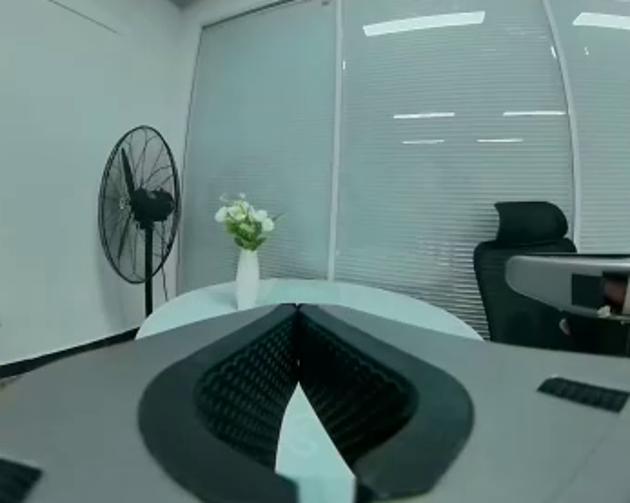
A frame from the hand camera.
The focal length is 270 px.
[request] Is the spot at (538, 191) or the spot at (222, 140) the nearer one? Reply in plain English.
[reply] Of the spot at (538, 191) and the spot at (222, 140), nearest the camera position is the spot at (538, 191).
[request] Could you estimate how far the spot at (503, 111) is from the camera? Use m. Reply in plain English.
[reply] The distance from the camera to the spot at (503, 111) is 0.98 m.
[request] Tell me the distance between the camera and the spot at (157, 256). Use m. Reply in plain English.
[reply] The range from the camera to the spot at (157, 256) is 1.44 m.
[request] Tell me how far into the scene the spot at (68, 209) sits, measured from the camera. Use m. Reply in plain English.
[reply] The photo places the spot at (68, 209) at a depth of 1.25 m.
[request] Could you check if the spot at (451, 309) is closer to the camera than 3 m? Reply YES or NO.
[reply] YES
[request] The spot at (137, 157) is how far from the camera? Use m. Reply in plain English.
[reply] The camera sees the spot at (137, 157) at a depth of 1.28 m.
[request] Estimate the true distance between the spot at (157, 256) and the spot at (222, 140). Use m. Reply in plain English.
[reply] The straight-line distance between the spot at (157, 256) and the spot at (222, 140) is 0.80 m.
